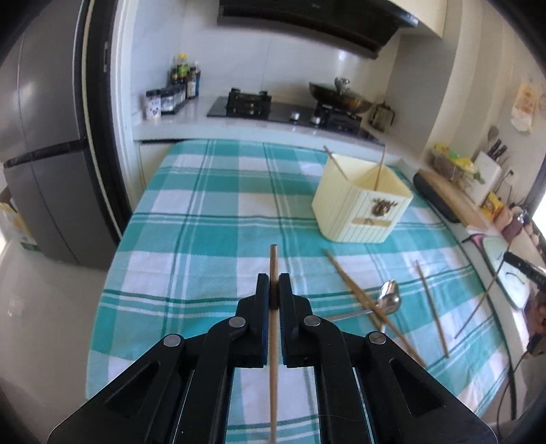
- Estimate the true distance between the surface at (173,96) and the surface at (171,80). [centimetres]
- It comes to 26.0 cm.
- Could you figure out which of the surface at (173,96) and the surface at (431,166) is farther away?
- It's the surface at (431,166).
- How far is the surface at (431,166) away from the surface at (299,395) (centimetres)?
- 109.5 cm or so.
